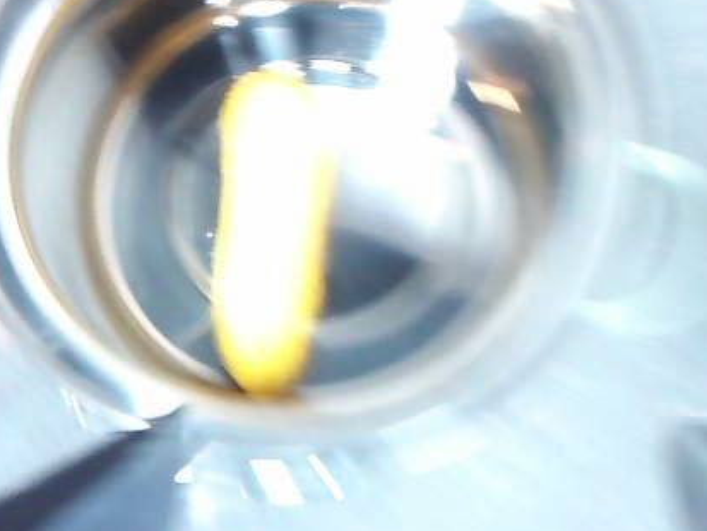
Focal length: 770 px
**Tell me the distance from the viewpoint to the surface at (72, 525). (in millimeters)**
85 millimeters

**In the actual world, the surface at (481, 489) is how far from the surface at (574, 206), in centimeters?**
16.4 centimeters

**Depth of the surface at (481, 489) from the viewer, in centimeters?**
38.7 centimeters

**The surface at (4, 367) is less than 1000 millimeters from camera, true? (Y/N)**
Y

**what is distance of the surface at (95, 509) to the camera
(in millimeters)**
91 millimeters

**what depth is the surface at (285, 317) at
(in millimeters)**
311 millimeters

